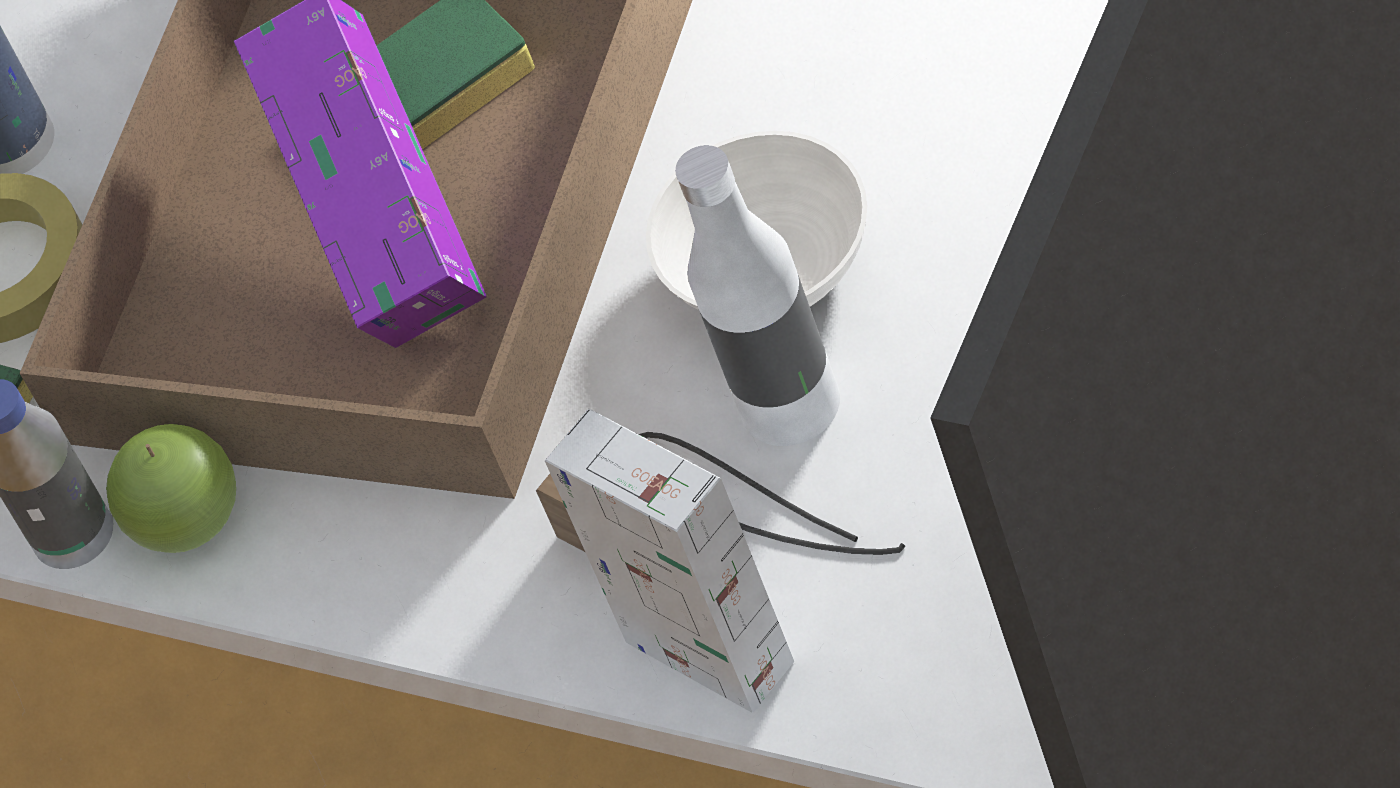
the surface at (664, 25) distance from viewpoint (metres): 3.11
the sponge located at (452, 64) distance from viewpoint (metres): 3.12
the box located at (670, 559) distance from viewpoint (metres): 2.72
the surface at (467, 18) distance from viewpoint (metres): 3.14
